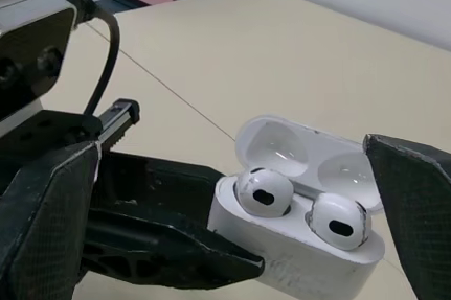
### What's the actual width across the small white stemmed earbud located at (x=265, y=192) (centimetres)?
1.7 centimeters

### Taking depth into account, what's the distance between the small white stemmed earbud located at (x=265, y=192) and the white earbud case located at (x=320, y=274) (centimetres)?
2.7 centimeters

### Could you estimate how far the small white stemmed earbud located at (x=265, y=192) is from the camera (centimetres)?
12.2 centimeters

